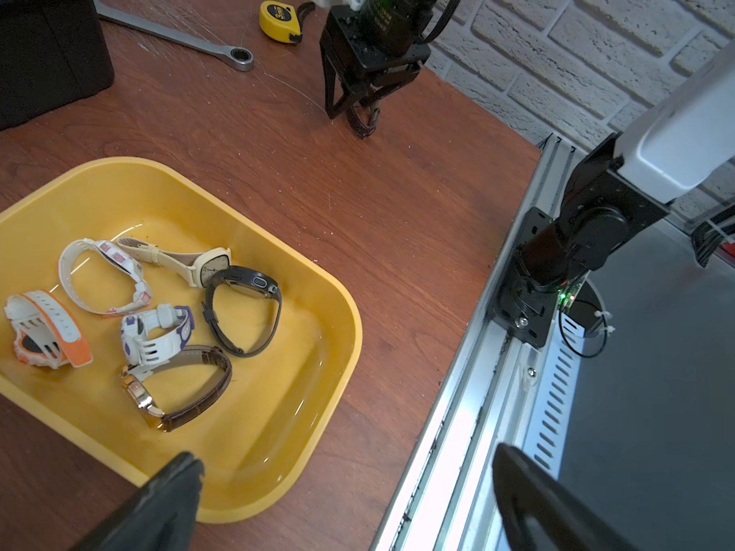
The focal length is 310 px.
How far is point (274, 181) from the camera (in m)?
0.348
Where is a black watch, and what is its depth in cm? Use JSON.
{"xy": [245, 280], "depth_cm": 25.0}
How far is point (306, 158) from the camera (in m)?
0.375
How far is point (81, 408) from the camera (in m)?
0.216
